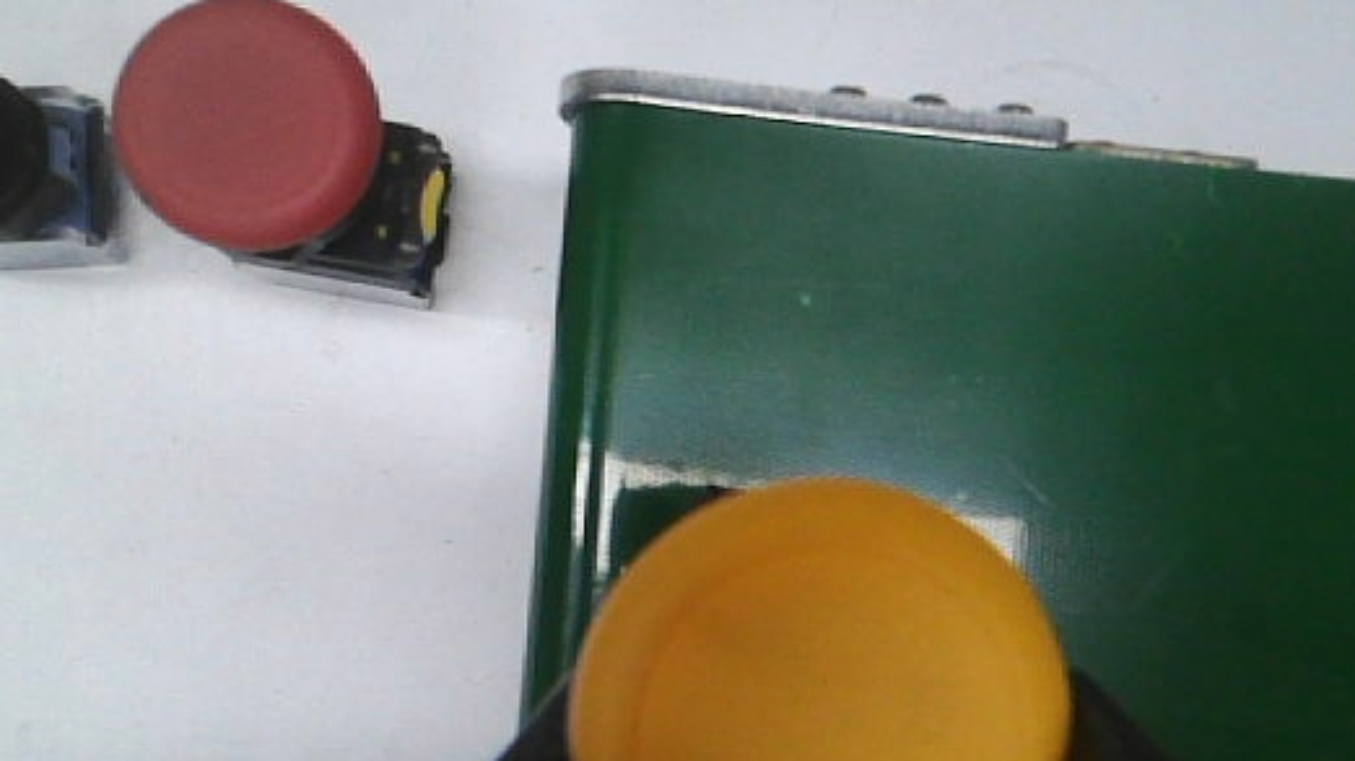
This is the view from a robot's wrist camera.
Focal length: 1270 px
Jaw opening for the red button at column 247, row 131? Report lengths in mm. Number only.
=> 39
Which is more close to camera, the yellow button at column 818, row 720 or the red button at column 247, row 131?
=> yellow button
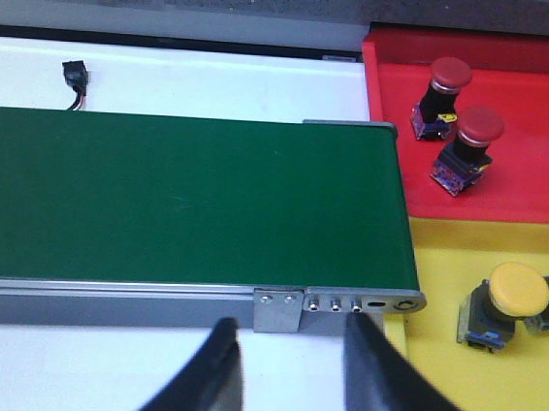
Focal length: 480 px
Jaw opening for the red-capped button at column 450, row 72? Report lengths in mm. Number only.
=> 35
Which is more close to camera, the red tray at column 542, row 82 or the red-capped button at column 450, row 72?
=> red-capped button
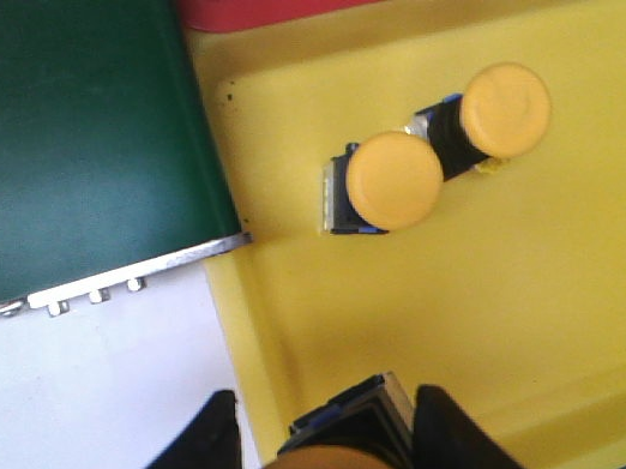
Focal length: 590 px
Which is more close to camera, the yellow tray or the yellow button at column 395, row 168?
=> yellow button
